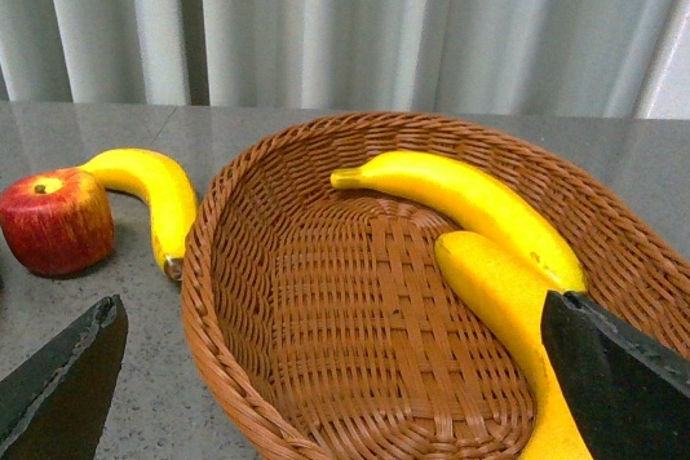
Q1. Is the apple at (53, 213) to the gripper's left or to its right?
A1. left

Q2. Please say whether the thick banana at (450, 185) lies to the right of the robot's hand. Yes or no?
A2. yes

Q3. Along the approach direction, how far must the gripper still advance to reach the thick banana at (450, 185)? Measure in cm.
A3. 25.1 centimeters

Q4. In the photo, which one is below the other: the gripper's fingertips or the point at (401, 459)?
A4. the point at (401, 459)

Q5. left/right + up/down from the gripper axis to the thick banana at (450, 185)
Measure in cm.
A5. right by 11.7 centimeters and down by 11.4 centimeters

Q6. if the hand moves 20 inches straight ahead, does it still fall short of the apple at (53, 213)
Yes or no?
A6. no

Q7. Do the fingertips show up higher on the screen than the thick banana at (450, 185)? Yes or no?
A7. no

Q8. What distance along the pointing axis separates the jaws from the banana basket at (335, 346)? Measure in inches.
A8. 5.0 inches

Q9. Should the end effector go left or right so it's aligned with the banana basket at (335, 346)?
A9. right

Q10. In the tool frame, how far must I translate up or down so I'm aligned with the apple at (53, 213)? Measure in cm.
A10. down by 10.7 centimeters

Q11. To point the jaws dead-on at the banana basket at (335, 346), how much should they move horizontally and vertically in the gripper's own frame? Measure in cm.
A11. right by 2.3 centimeters and down by 14.8 centimeters

